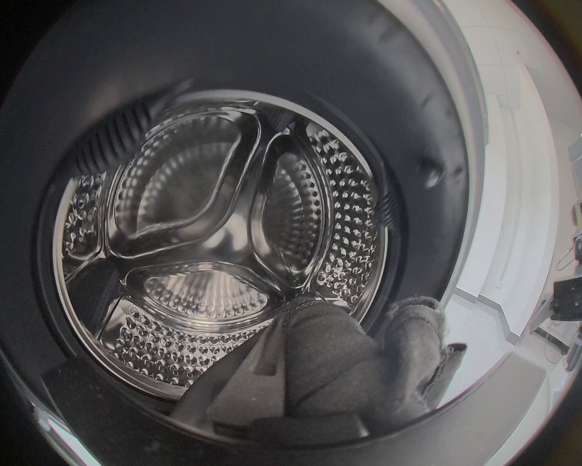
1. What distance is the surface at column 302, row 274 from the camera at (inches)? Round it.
approximately 16 in
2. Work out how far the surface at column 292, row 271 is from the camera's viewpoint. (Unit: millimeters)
approximately 388 mm
